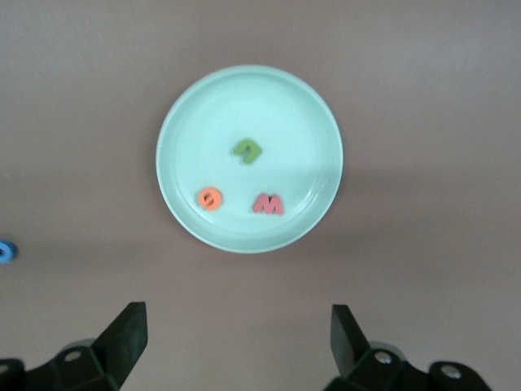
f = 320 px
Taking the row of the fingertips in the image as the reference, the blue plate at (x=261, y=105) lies above it.
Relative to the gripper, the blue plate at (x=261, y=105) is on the right.
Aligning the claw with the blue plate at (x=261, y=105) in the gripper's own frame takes 1.2 cm right and 13.6 cm up.
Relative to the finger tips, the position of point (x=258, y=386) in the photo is lower.
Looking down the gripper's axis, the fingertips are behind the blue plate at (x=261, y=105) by 18.6 cm.
